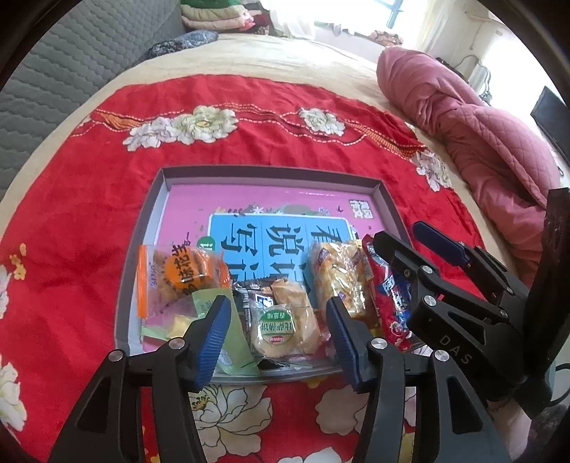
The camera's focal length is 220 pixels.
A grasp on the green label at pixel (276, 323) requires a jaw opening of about 0.9 inches.
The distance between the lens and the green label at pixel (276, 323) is 5.9 inches.
